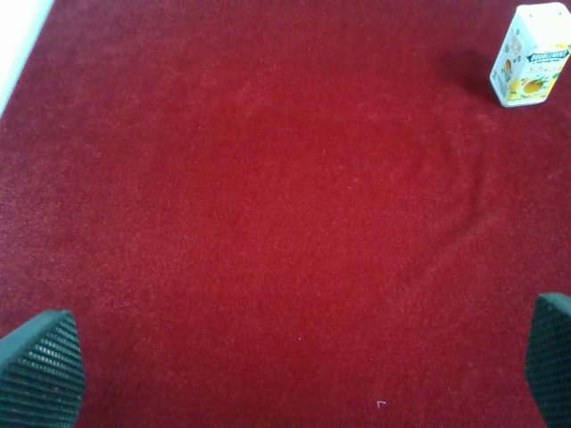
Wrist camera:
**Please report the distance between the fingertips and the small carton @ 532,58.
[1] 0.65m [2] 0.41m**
2

